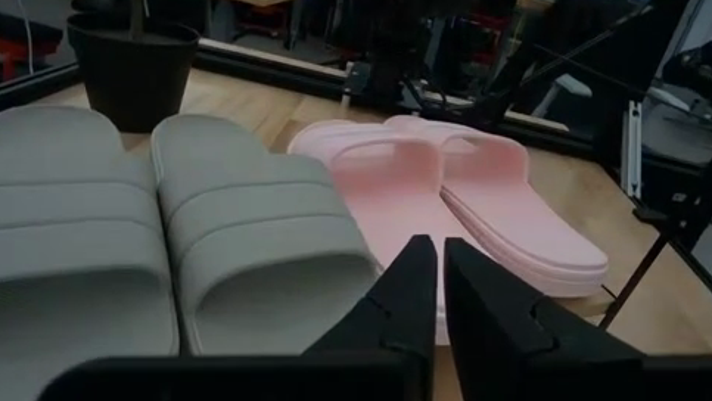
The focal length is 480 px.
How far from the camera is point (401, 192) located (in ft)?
1.089

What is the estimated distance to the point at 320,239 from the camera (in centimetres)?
22.8

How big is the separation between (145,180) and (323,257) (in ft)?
0.290

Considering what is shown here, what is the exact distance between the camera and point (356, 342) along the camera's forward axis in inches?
2.44

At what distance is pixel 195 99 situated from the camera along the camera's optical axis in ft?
2.114

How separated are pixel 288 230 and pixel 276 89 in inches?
22.69

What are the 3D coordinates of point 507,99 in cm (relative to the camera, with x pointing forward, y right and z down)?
(73.2, 24.1, -16.0)

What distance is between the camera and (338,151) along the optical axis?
1.034 feet

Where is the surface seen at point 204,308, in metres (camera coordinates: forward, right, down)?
(0.204, -0.062, 0.045)

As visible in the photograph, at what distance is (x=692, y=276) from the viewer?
48.7 cm

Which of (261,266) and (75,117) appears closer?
(261,266)

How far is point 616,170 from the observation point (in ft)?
2.399

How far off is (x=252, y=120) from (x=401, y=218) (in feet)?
1.240

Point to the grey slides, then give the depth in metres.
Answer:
[142,235], 0.203 metres

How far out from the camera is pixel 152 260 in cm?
19.6

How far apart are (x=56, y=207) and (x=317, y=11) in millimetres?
5107

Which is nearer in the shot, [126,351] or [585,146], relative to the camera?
[126,351]
